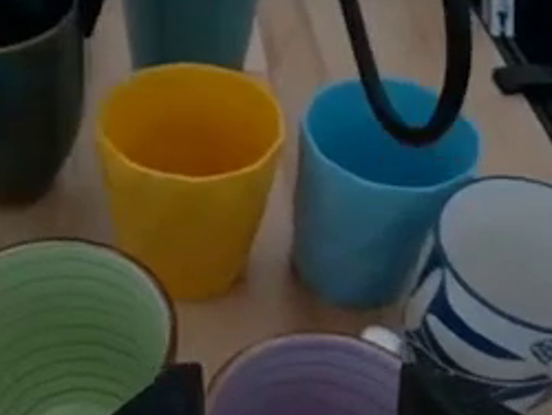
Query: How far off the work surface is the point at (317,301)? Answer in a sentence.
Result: Measured up from the work surface, the point at (317,301) is at 0.0 inches.
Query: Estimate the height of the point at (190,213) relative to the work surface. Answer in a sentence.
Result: Relative to the work surface, the height of the point at (190,213) is 3.0 inches.
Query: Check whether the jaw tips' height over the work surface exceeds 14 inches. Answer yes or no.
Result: no
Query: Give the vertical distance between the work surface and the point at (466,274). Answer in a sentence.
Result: Measured up from the work surface, the point at (466,274) is at 4.2 inches.
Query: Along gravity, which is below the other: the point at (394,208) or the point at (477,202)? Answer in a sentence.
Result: Of the point at (394,208) and the point at (477,202), the point at (394,208) is lower.
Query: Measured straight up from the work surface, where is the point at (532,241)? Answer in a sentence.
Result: The point at (532,241) is 4.1 inches above the work surface.
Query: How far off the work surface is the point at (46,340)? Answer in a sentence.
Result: The point at (46,340) is 2.7 inches above the work surface.
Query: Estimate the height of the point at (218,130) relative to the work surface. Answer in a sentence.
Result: Relative to the work surface, the height of the point at (218,130) is 2.8 inches.
